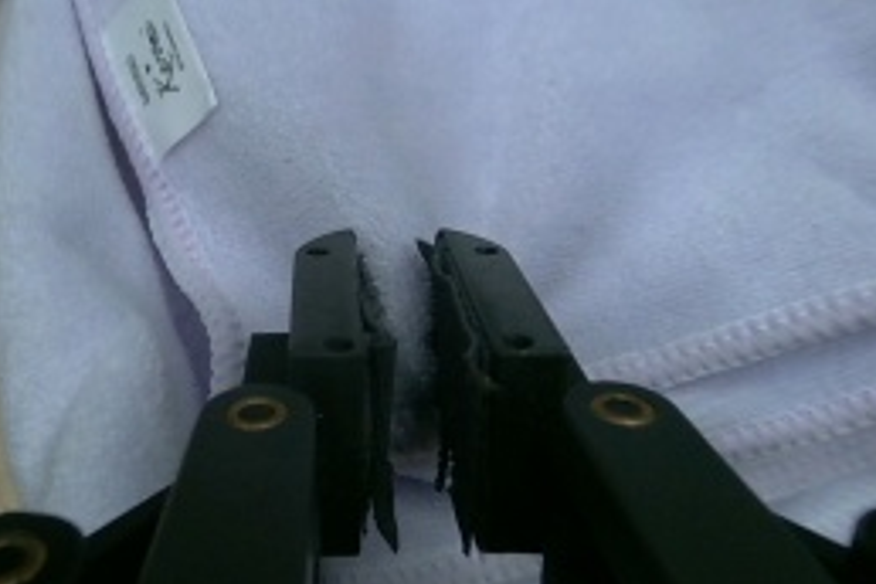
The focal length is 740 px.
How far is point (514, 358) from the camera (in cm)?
7.6
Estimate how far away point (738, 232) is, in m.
0.166
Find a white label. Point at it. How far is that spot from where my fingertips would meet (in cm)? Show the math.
Where the fingertips would meet: at (393, 283), depth ~ 11.2 cm
White label: at (164, 66), depth ~ 16.7 cm
Ahead = object depth - fingertip depth = 16.7 - 11.2 = 5.5 cm
Right of the fingertips ~ -4.7 cm
Down from the fingertips ~ -4.6 cm
Distance = sqrt(ahead**2 + right**2 + down**2) = sqrt(5.5**2 + (-4.7)**2 + (-4.6)**2) = 8.6 cm
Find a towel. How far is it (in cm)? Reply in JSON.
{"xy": [568, 52], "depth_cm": 18.7}
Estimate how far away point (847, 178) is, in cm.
17.7
